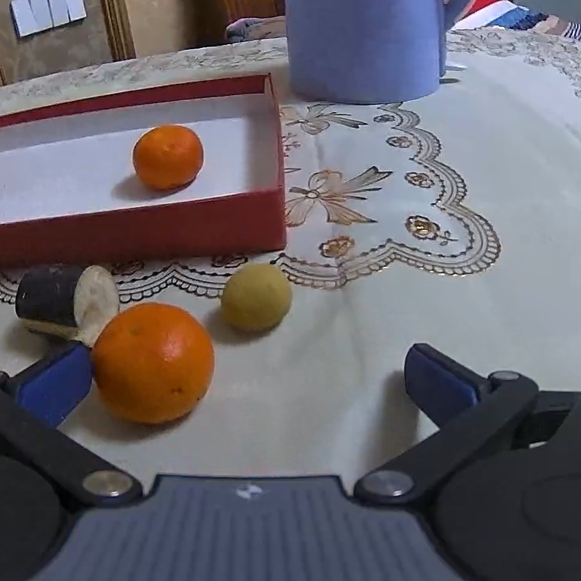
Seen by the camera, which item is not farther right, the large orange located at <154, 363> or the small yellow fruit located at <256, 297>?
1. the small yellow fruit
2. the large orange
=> 2
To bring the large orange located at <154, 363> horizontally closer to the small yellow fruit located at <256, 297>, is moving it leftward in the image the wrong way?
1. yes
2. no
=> 1
